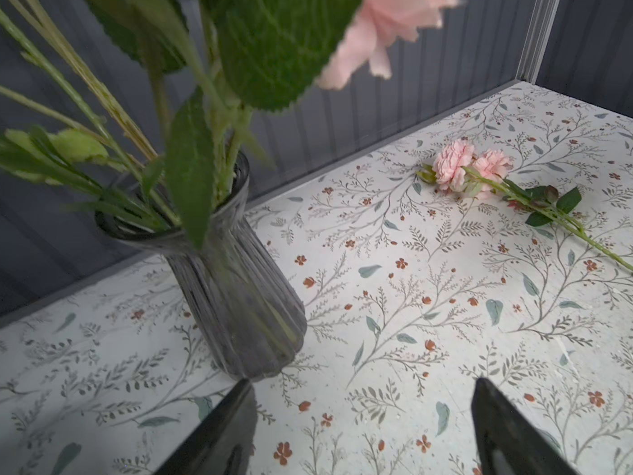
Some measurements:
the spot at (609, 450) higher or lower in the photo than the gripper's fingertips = Lower.
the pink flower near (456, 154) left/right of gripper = Right.
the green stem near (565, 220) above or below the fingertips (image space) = Above.
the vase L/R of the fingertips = Left.
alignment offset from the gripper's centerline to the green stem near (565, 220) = Right: 0.288 m, down: 0.105 m.
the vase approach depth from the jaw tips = 0.116 m.
